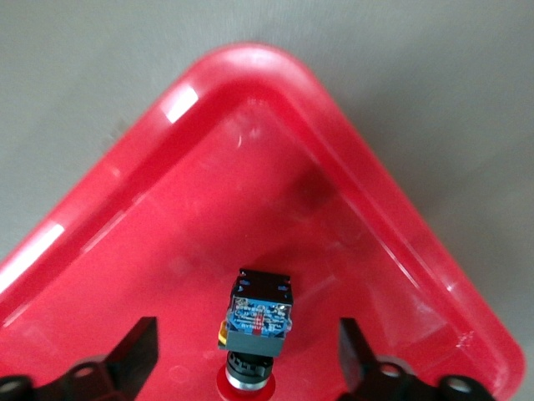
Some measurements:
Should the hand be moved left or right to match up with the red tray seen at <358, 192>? Right
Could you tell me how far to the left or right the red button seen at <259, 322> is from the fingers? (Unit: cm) Right 0.5 cm
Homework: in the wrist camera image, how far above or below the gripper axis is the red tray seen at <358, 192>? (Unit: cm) Up 6.8 cm
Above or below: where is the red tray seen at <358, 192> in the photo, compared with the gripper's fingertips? Above
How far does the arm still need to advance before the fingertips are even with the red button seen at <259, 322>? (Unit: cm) Approx. 1.2 cm
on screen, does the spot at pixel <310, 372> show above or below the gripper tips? Below
